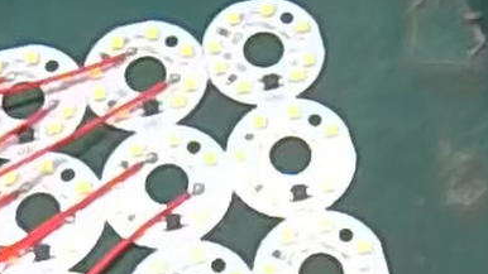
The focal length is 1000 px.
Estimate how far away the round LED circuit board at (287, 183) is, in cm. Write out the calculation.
Opposite edges: (227, 158), (356, 158)
Actual size ≈ 3.2 cm
Size in pixels = 356 - 227 = 129 px
Distance from the camera = focal length * actual size / size in pixels = 1000 * 3.2 / 129 = 24.8 cm
